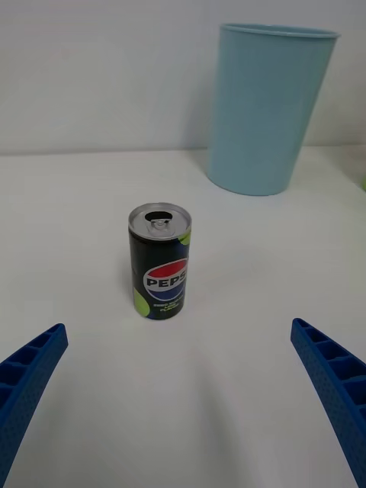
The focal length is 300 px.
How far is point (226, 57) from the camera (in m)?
0.396
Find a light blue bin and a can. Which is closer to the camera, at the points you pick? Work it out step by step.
Light blue bin: at (269, 107), depth: about 40.3 cm
Can: at (159, 261), depth: about 23.7 cm
Depths: 23.7 < 40.3
Answer: can
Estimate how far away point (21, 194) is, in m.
0.467
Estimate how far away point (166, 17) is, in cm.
48.5
